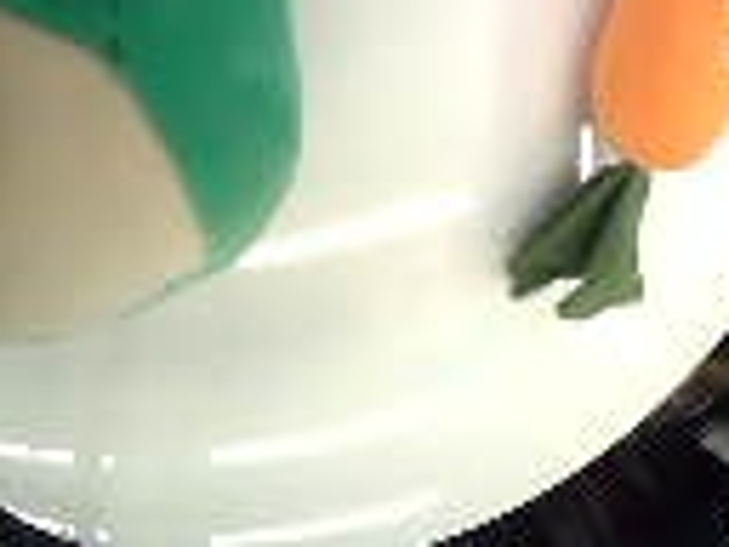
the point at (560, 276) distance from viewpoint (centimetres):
17
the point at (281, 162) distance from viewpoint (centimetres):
8
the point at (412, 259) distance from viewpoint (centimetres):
17
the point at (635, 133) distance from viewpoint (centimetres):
12
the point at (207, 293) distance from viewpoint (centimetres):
17
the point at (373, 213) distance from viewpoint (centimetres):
16
